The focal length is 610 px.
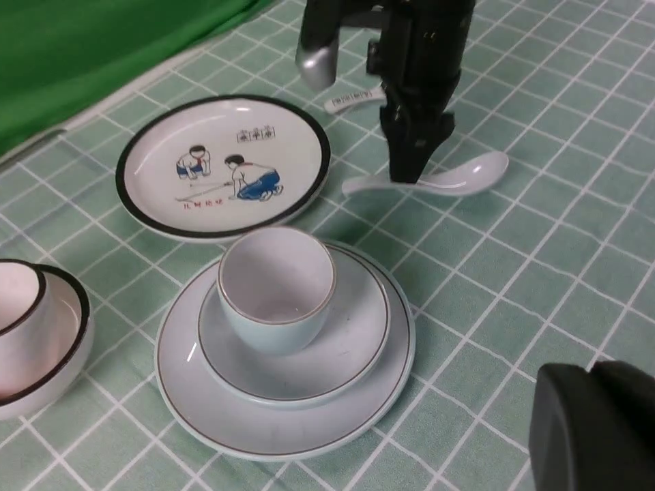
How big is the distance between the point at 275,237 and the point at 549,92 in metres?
0.383

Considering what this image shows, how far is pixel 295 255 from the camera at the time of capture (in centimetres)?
40.5

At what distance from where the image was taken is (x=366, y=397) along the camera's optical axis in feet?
1.324

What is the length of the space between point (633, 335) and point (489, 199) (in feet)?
0.538

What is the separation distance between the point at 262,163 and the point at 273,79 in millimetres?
143

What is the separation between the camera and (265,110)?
609 millimetres

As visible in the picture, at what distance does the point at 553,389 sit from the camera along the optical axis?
0.104 m

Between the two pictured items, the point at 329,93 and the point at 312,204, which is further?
the point at 329,93

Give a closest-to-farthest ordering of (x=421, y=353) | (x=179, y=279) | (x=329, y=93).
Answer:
1. (x=421, y=353)
2. (x=179, y=279)
3. (x=329, y=93)

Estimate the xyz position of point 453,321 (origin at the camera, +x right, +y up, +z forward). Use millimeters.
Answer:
(94, -57, 457)

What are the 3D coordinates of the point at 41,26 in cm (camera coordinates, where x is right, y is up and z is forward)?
(-26.7, 20.5, 58.7)

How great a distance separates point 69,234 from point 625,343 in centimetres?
45.2

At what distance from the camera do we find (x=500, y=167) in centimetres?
51.4

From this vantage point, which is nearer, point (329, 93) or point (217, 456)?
point (217, 456)

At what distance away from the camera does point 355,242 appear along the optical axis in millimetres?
513

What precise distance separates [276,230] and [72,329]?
0.151m

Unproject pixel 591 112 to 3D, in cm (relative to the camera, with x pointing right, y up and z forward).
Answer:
(26.2, 13.2, 60.9)

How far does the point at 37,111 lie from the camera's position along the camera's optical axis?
24.07 inches

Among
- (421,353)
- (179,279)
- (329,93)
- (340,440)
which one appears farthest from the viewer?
(329,93)

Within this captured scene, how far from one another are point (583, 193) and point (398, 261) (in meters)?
0.181

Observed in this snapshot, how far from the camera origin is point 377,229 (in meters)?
0.522

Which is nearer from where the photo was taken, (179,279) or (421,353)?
(421,353)

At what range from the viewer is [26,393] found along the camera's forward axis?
378 mm
